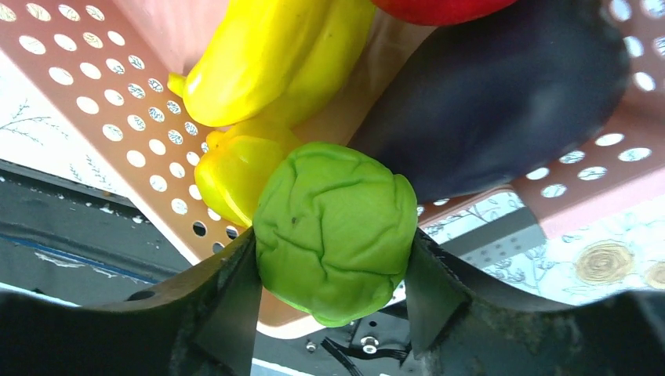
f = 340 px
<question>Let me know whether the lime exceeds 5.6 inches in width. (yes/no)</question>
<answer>no</answer>
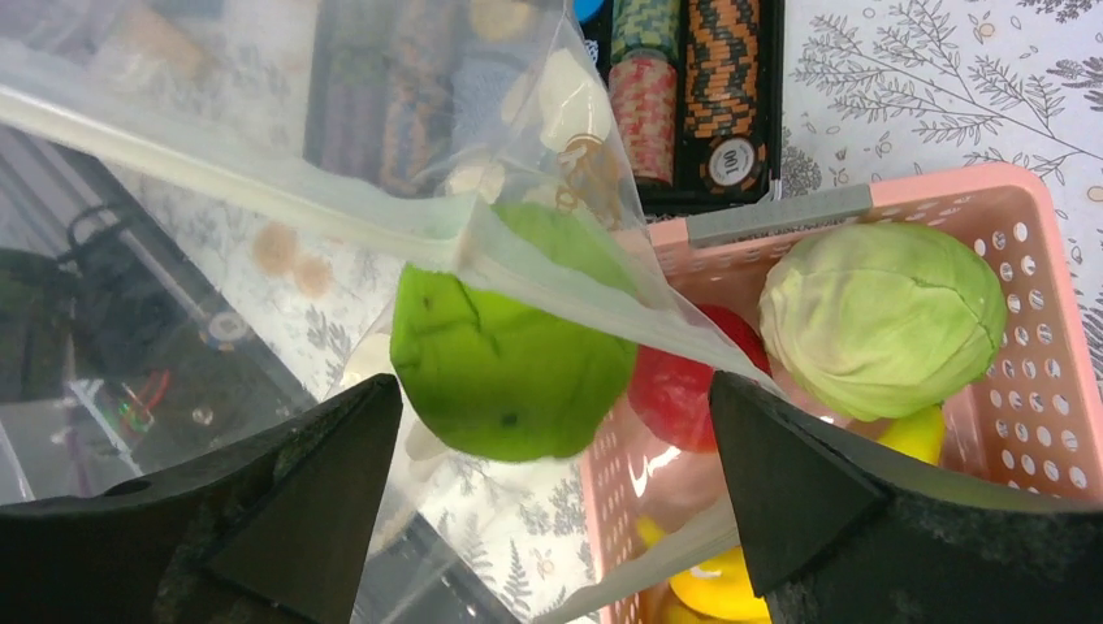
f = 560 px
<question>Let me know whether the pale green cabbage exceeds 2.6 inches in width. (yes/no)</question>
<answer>yes</answer>
